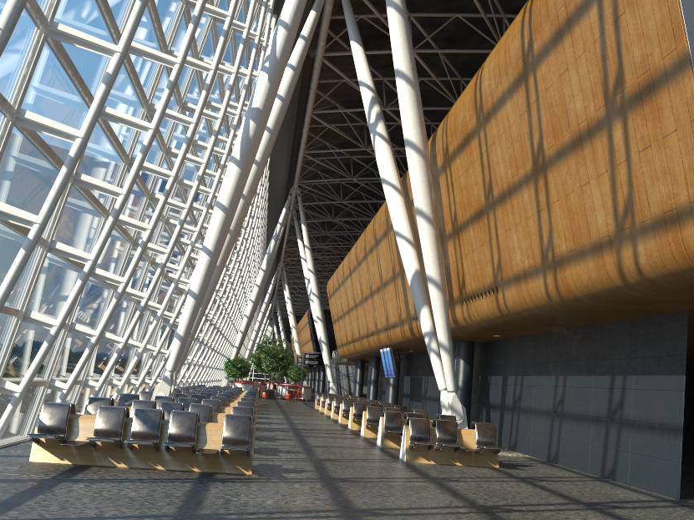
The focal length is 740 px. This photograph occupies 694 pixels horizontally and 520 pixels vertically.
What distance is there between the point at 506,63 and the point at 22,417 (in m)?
10.7

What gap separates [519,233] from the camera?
554 inches

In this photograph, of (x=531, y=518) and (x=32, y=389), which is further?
(x=32, y=389)

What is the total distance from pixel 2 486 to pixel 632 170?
8768 millimetres

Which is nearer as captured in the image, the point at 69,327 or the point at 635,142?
the point at 635,142

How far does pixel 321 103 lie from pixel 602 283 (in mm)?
32649

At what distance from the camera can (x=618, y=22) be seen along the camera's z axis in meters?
9.86

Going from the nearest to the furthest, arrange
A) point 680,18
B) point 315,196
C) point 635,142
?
1. point 680,18
2. point 635,142
3. point 315,196

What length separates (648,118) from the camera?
943 cm

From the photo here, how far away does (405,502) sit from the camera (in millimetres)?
9210

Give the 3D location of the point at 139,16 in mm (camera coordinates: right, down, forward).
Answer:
(-2467, -2877, 9094)

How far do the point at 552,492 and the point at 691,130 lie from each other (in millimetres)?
5707

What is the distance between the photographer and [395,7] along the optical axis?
60.3ft

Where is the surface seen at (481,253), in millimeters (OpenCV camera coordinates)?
(2960, -129, 16423)

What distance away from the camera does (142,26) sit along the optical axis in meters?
12.8

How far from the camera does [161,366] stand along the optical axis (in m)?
24.1

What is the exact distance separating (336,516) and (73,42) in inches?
249

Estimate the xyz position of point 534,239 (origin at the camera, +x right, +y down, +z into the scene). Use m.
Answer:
(3.36, -0.36, 13.43)

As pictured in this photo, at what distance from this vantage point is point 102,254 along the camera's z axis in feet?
48.2

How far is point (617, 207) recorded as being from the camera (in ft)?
34.2

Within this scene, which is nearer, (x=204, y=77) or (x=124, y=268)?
(x=124, y=268)

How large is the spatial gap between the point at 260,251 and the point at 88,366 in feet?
128

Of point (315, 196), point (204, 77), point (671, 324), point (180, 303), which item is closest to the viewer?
point (671, 324)
